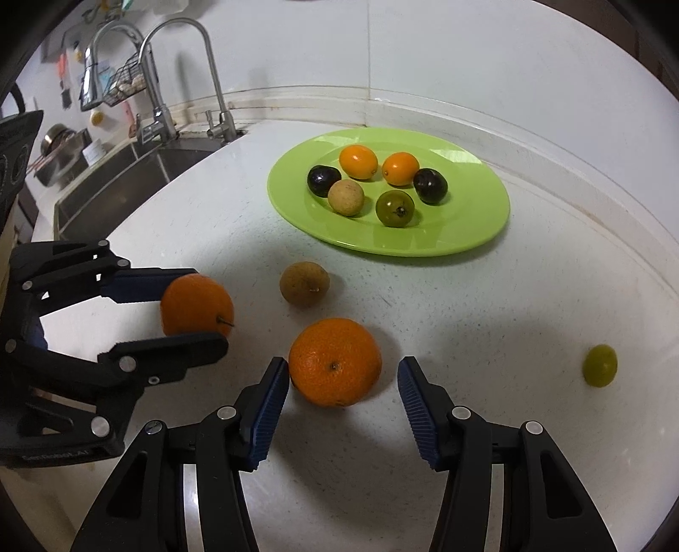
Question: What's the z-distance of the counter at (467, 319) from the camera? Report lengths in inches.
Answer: Approx. 5.8 in.

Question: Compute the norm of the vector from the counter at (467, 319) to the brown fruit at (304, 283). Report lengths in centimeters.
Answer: Approx. 9.9 cm.

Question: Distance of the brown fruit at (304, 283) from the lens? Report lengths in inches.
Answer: Approx. 5.5 in.

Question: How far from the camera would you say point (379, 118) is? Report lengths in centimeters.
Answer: Approx. 30.1 cm.

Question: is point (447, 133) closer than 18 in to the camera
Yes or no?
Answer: Yes.

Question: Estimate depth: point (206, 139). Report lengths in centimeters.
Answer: Approx. 39.9 cm.

